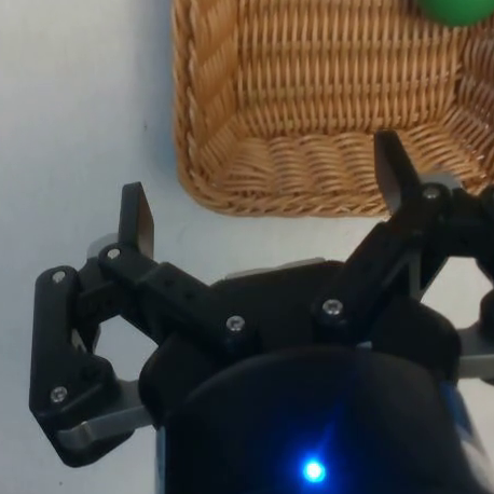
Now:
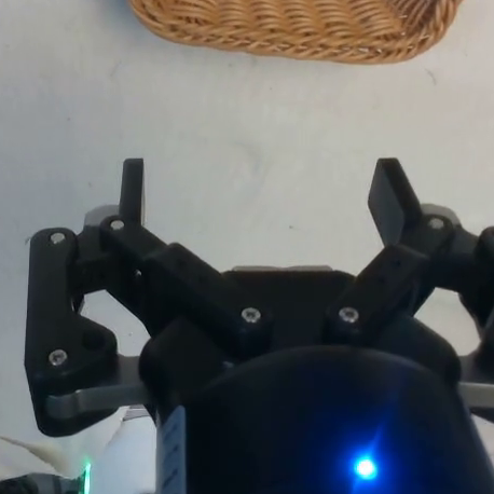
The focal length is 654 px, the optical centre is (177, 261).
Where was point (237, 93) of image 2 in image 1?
[311, 242]
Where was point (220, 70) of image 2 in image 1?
[289, 223]
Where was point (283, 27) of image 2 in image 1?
[346, 187]
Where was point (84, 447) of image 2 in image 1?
out of view
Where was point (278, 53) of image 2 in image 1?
[346, 213]
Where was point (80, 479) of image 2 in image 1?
out of view
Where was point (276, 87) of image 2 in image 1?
[352, 232]
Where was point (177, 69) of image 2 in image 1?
[244, 227]
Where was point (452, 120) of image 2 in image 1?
out of view
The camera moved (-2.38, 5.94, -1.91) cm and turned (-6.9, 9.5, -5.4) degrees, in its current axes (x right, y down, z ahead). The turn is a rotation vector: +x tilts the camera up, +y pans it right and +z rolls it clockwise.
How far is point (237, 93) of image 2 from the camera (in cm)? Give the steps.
Match in image 1: (311, 242)
Lens distortion: small
Without the rotation = (311, 242) rotated by (6.9, -9.5, 5.4) degrees = (206, 171)
Parallax in y = 171 - 93 = 78 px
Pixels from centre = 171 - 261 = -90 px
Depth = (focal length * move down - pixels from centre * move ahead) / parallax = (654 * 5.94 - (-90) * (-1.91)) / 78 = (3884.76 - 171.9) / 78 = 3712.86 / 78 = 47.6 cm
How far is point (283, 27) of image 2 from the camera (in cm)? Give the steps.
Match in image 1: (346, 187)
Lens distortion: small
Without the rotation = (346, 187) rotated by (6.9, -9.5, 5.4) degrees = (246, 120)
Parallax in y = 120 - 27 = 93 px
Pixels from centre = 120 - 261 = -141 px
Depth = (focal length * move down - pixels from centre * move ahead) / parallax = (654 * 5.94 - (-141) * (-1.91)) / 93 = (3884.76 - 269.31) / 93 = 3615.45 / 93 = 38.9 cm
